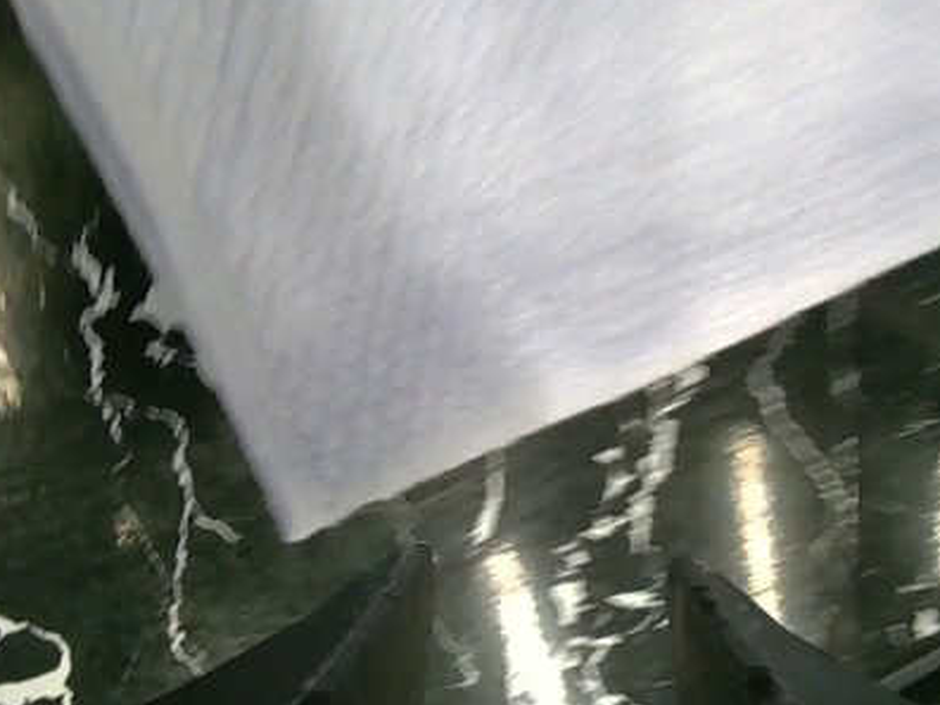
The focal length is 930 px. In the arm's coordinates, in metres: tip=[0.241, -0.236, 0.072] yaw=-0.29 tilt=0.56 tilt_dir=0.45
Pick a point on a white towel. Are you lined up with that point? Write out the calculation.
White towel: at (466, 153)
Going straight down, the gripper lands at: (433, 417)
Error right in the image ≈ 0.009 m
Error up in the image ≈ 0.055 m
Image right, in the arm's axes = (cos(yaw), sin(yaw)) = (cos(-0.29), sin(-0.29)) = (0.958, -0.286)
Image up, in the arm's axes = (-sin(yaw), cos(yaw)) = (0.286, 0.958)
Move = error right × image right + error up × image up = 0.009 × (0.958, -0.286) + 0.055 × (0.286, 0.958) = (0.024, 0.050) m
Goal = tip + move = (0.241, -0.236) + (0.024, 0.050) = (0.265, -0.186) m
Length of the move = √(0.024² + 0.050²) = 0.055 m
Lined up (within 0.02 m)? 0.055 ≥ 0.02, so no
